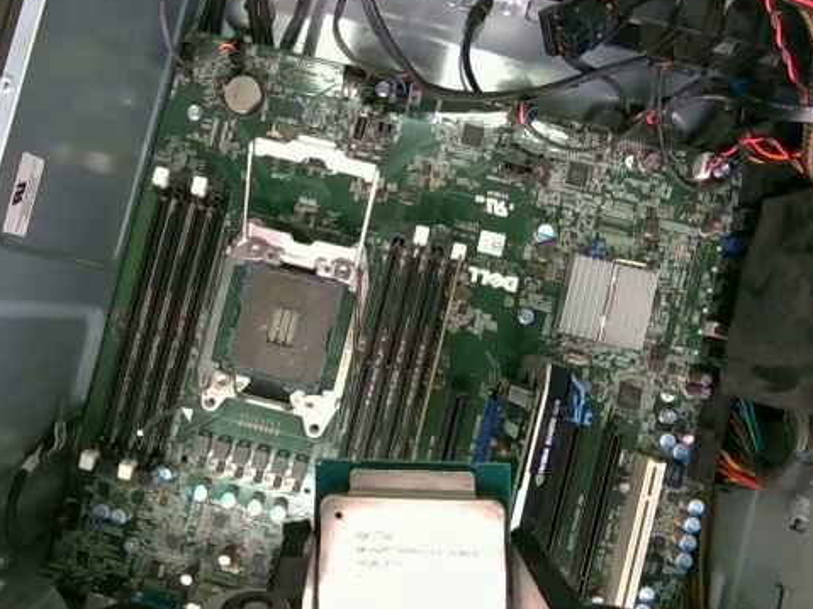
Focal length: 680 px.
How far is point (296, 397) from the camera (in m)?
0.347
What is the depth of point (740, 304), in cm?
31.7
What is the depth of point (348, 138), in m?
0.356
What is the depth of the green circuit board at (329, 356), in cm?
35.0
